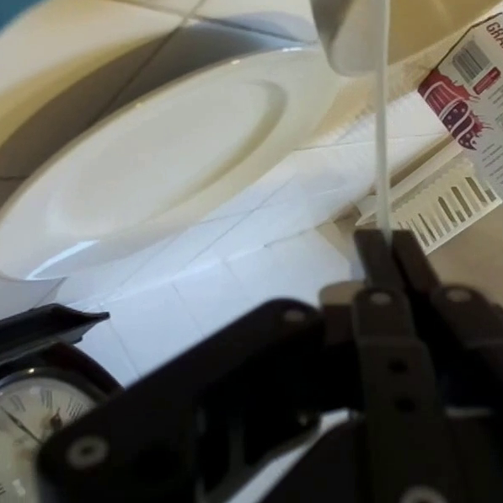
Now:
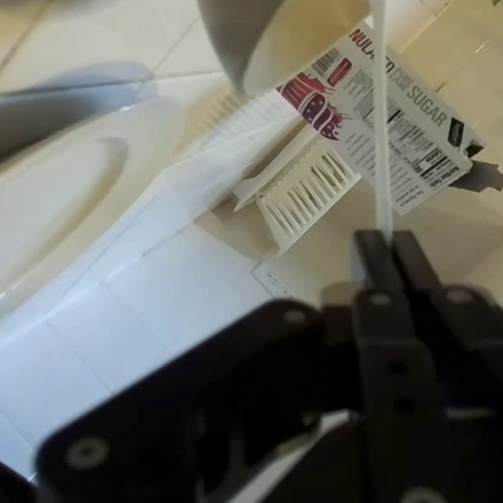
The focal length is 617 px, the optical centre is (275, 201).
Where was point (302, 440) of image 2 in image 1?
on the gripper
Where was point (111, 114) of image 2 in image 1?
[285, 51]
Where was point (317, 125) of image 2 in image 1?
[456, 133]
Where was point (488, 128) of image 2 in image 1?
out of view
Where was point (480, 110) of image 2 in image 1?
out of view
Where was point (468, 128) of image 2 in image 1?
out of view
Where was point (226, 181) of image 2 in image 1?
[354, 191]
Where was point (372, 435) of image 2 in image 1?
on the gripper
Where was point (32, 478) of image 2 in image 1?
on the gripper
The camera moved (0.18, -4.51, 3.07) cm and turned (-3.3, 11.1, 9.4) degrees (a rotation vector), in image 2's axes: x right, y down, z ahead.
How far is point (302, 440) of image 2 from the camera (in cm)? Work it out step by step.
Match in image 1: it moves with the camera, so can't triangulate
Depth by eye ~ 11.9 cm
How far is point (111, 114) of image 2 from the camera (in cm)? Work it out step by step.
Match in image 1: (285, 51)
Lens distortion: small
Without the rotation = (285, 51) rotated by (3.3, -11.1, -9.4) degrees = (135, 20)
Disparity in y = 20 - 114 = -94 px
Pixels from centre = 20 - 201 = -181 px
Depth = (focal length * move down - pixels from centre * move ahead) / disparity = (617 * (-4.51) - (-181) * 3.07) / (-94) = (-2782.67 - (-555.67)) / (-94) = -2227 / (-94) = 23.7 cm
